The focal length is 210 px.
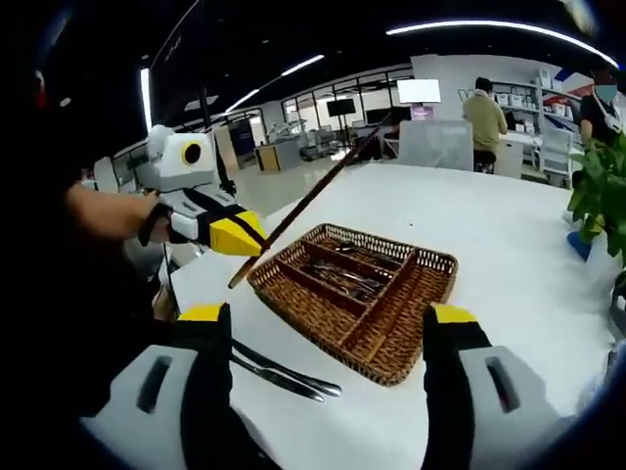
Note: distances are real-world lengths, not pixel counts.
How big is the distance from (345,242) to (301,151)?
5.363m

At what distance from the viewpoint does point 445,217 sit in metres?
0.545

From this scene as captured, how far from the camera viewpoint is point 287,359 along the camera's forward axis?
0.859 feet

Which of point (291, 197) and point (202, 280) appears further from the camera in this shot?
point (291, 197)

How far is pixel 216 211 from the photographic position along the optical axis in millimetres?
181

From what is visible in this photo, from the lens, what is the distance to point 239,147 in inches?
226.76

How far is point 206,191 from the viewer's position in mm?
219

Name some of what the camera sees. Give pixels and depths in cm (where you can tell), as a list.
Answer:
- wicker tray [391,334]: 26.8 cm
- white bench [509,245]

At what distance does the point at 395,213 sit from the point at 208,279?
0.591 metres

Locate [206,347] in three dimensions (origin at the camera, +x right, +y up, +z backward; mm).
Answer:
(-48, -53, -63)

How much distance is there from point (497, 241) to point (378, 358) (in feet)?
1.361

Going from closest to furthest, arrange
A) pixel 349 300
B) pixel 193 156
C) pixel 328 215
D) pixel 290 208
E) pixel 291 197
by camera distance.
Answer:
pixel 193 156
pixel 349 300
pixel 328 215
pixel 290 208
pixel 291 197

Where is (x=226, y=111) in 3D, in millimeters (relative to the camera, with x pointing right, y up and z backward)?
(-3138, 3453, -5507)

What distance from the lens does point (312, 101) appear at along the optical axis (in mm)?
5728

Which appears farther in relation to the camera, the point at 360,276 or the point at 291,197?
the point at 291,197

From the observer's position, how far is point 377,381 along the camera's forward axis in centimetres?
19.9

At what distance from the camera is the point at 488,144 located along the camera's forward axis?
1555 millimetres

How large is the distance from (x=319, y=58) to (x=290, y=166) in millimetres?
2925
